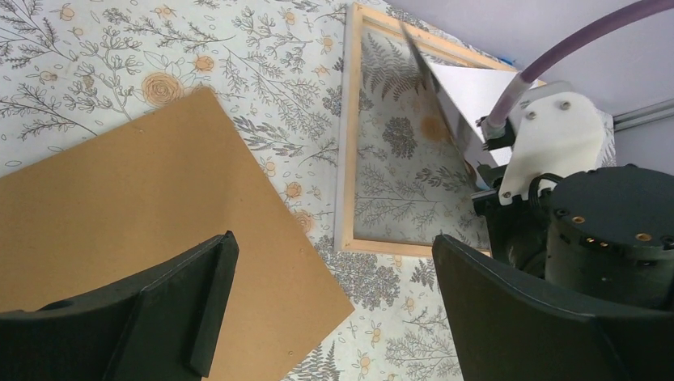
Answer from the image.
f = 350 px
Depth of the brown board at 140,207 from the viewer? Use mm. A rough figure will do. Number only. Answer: 334
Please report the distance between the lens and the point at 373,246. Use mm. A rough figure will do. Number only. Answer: 419
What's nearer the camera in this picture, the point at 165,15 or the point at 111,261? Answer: point at 111,261
